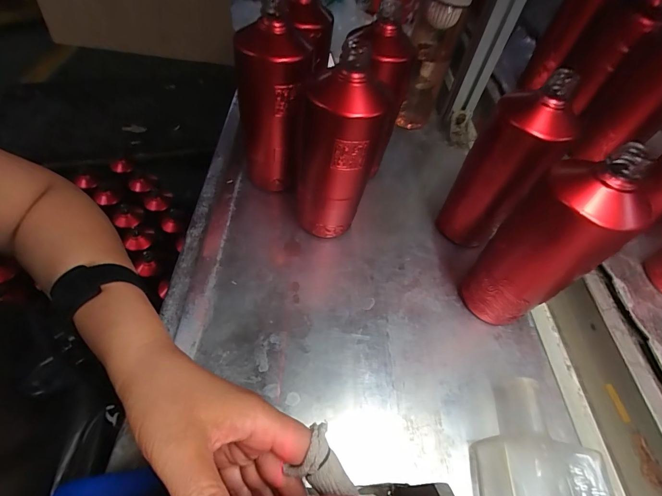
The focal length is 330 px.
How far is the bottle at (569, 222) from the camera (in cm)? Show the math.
Edge pixels: (461, 298), (648, 163)
Real size ≈ 22.8 cm
Apparent size = √((648 − 461)² + (298 − 163)²) = 231 px
Depth = focal length × real size ÷ apparent size = 330 × 22.8 ÷ 231 = 32.6 cm
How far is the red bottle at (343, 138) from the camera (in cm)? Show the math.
Edge pixels: (363, 40), (307, 231)
Real size ≈ 21.9 cm
Apparent size = √((363 − 307)² + (231 − 40)²) = 199 px
Depth = focal length × real size ÷ apparent size = 330 × 21.9 ÷ 199 = 36.3 cm
